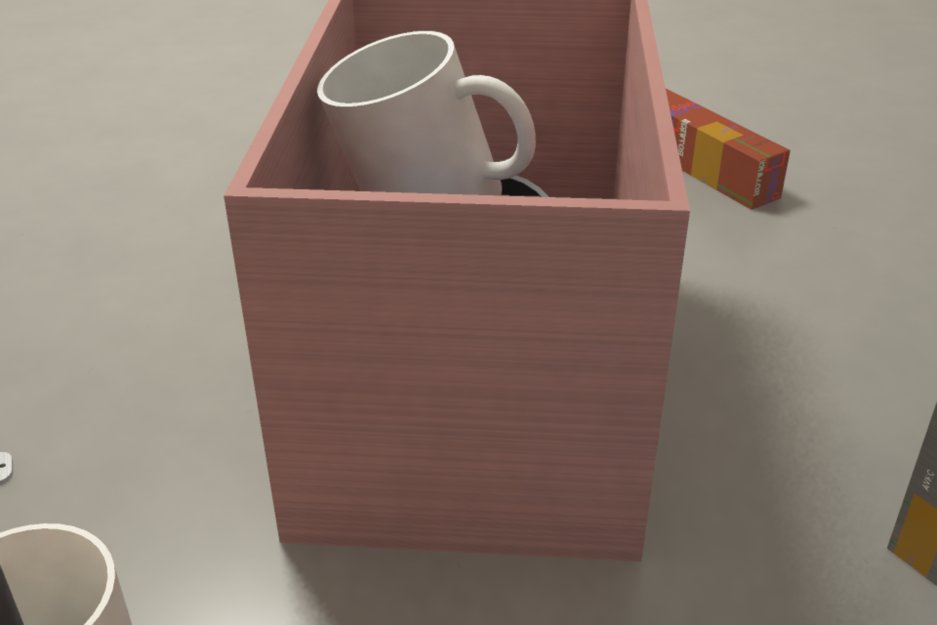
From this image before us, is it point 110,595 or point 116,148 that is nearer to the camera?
point 110,595

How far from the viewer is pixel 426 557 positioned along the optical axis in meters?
0.568

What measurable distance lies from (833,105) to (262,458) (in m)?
0.706

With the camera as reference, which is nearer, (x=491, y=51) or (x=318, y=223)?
(x=318, y=223)

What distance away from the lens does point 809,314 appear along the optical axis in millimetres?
751

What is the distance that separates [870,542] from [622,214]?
0.268 meters

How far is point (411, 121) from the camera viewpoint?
54.7cm

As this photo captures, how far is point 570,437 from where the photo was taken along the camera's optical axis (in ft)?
1.692

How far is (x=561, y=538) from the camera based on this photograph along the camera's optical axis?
55.9 cm

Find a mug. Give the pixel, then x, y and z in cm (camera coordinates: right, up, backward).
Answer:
[419, 118], at (-2.6, 10.2, -54.8)

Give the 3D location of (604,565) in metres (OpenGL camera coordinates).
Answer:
(0.074, -0.138, -0.563)

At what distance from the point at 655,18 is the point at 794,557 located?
2.749 feet

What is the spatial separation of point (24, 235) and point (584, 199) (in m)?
0.574

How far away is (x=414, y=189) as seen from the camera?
0.572 m

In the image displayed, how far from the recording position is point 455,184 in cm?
57.6

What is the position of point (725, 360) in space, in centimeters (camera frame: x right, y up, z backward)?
(17.6, -3.3, -70.8)

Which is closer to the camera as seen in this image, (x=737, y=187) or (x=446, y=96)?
(x=446, y=96)

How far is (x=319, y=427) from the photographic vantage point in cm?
52.4
